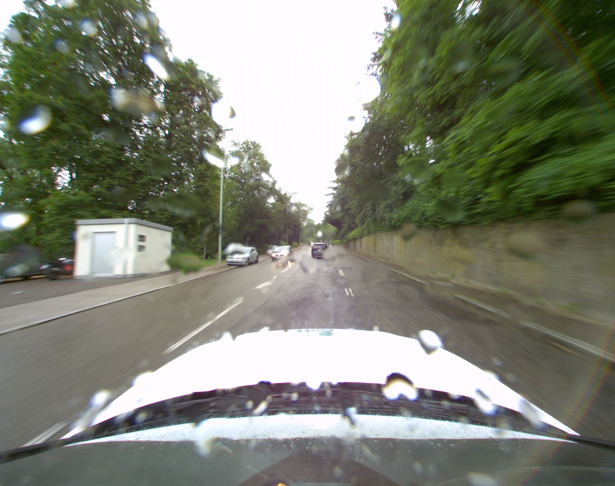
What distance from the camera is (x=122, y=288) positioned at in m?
9.10

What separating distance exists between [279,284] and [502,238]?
697cm

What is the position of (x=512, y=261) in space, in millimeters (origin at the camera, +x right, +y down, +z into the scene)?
(5185, 496, 5957)

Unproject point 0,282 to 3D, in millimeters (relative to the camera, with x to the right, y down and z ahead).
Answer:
(-15513, 2016, 11464)

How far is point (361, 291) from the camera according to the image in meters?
7.14

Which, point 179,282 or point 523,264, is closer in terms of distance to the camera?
point 523,264

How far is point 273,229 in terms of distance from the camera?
33874 millimetres

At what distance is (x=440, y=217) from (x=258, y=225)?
23633mm

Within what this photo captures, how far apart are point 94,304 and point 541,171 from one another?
11.4 metres

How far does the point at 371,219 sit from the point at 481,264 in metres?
16.0

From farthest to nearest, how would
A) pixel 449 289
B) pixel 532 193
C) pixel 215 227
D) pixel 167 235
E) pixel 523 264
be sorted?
pixel 215 227
pixel 167 235
pixel 449 289
pixel 523 264
pixel 532 193

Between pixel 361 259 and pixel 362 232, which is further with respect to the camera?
pixel 362 232

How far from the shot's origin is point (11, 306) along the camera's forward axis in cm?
639

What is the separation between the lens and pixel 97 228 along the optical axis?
12.1 m

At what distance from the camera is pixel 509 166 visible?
19.7 ft

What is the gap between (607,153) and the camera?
11.4ft

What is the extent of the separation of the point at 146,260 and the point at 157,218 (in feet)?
22.7

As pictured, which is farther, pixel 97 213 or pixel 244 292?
pixel 97 213

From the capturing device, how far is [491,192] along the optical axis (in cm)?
564

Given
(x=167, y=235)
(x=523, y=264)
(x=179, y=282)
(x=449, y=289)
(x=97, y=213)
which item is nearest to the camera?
(x=523, y=264)

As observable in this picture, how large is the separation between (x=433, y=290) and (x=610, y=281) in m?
3.86

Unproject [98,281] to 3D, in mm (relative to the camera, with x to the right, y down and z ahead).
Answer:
(-9896, 1816, 10657)

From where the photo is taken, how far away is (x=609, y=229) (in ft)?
12.7
